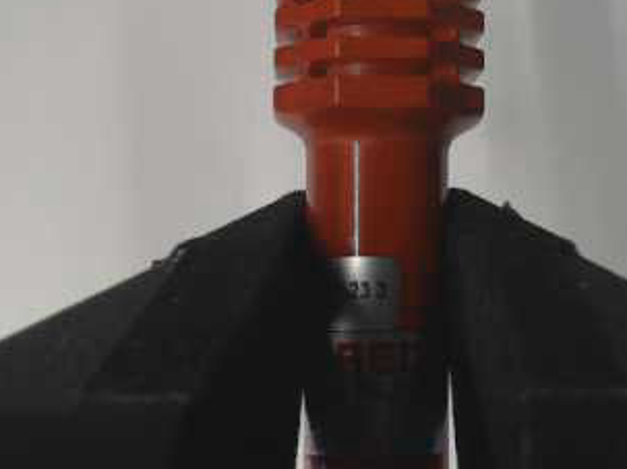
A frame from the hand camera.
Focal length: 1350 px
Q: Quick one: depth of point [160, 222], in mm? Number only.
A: 208
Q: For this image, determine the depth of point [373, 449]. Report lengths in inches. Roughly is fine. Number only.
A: 6
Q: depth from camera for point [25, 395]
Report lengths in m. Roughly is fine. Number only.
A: 0.09
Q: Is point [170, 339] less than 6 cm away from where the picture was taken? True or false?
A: false
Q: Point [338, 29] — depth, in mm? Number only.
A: 147
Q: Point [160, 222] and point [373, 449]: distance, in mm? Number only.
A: 74
